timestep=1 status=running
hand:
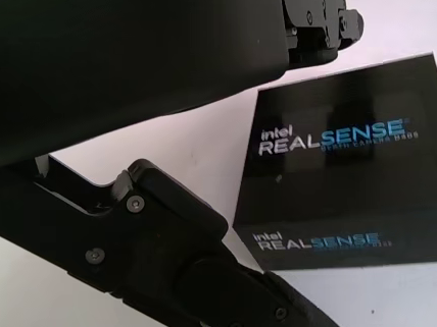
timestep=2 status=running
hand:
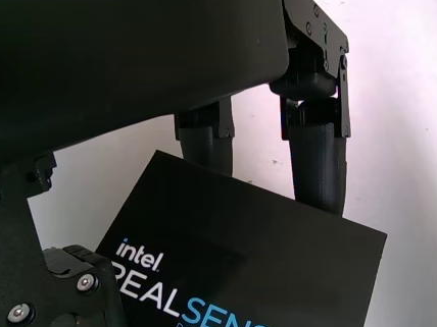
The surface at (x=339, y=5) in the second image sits 0.322 m from the camera.
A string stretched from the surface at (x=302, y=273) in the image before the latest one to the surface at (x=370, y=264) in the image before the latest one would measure 0.031 m.
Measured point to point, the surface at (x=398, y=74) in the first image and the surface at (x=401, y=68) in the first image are 0.005 m apart.
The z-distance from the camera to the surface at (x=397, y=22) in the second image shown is 0.327 m.
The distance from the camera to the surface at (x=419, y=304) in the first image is 0.152 m.
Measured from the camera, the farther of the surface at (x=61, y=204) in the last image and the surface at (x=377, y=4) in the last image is the surface at (x=377, y=4) in the last image.
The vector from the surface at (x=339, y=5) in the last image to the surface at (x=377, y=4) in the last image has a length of 0.036 m.
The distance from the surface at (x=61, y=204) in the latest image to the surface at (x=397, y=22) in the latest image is 0.296 m.
